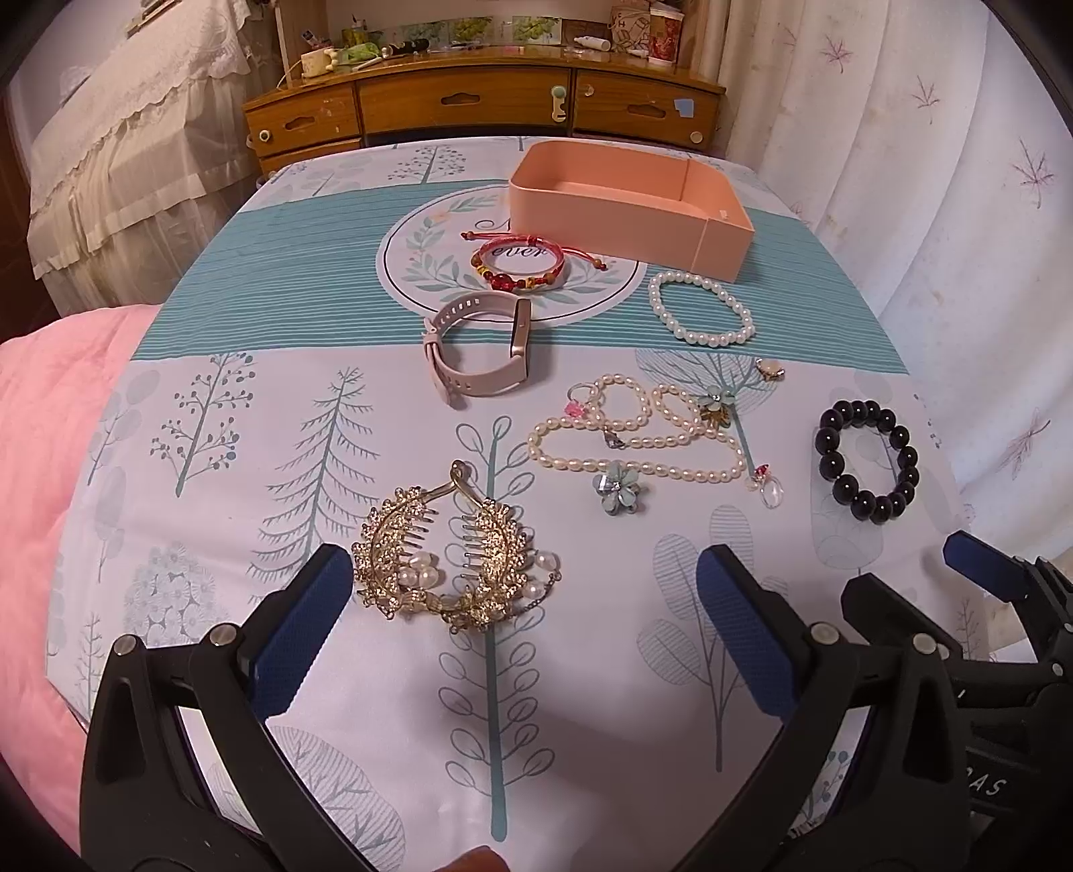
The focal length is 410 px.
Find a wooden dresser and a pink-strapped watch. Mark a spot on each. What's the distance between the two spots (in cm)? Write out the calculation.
Wooden dresser: pixel (538, 89), depth ≈ 68.8 cm
Pink-strapped watch: pixel (512, 373), depth ≈ 20.2 cm
Offset in the image plane ≈ 71.4 cm
Depth offset = 68.8 − 20.2 = 48.6 cm
Straight-line distance = √(offset in the image plane² + depth offset²) = √(71.4² + 48.6²) = 86.4 cm
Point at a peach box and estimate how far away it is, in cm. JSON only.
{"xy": [612, 201], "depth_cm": 24.2}
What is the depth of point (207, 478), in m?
0.18
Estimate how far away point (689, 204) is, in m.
0.34
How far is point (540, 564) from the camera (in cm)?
16.3
